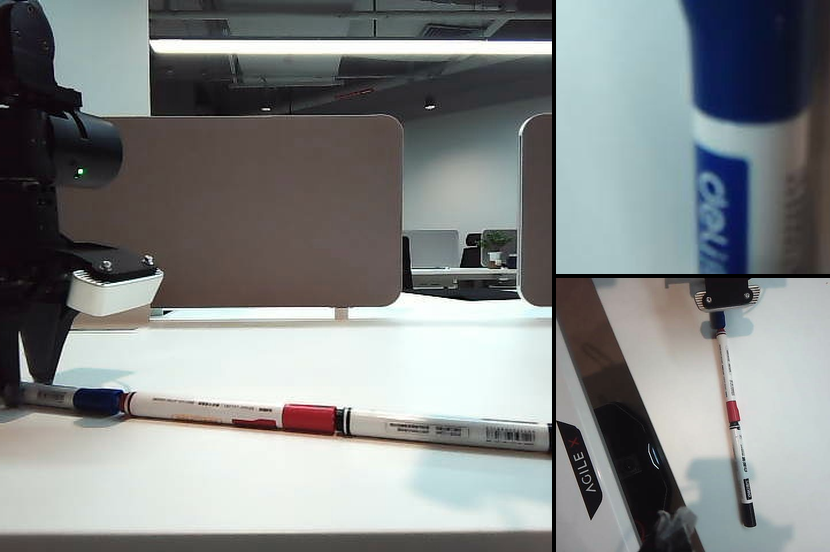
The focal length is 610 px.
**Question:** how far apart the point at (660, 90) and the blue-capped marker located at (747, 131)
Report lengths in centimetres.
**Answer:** 1.9 cm

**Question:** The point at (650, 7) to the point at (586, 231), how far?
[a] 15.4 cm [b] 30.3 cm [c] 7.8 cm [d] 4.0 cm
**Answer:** [d]

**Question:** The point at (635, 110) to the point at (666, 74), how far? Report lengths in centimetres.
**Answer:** 0.8 cm

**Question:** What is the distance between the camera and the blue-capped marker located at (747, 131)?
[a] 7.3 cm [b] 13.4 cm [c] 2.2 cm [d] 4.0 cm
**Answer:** [a]

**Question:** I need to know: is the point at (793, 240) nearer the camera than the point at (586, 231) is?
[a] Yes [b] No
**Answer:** [a]

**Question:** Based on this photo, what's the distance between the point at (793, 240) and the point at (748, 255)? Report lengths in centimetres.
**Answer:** 0.6 cm

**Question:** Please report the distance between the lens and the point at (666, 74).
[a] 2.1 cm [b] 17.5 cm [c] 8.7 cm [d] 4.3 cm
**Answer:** [c]

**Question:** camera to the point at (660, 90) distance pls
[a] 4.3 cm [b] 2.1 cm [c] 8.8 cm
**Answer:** [c]

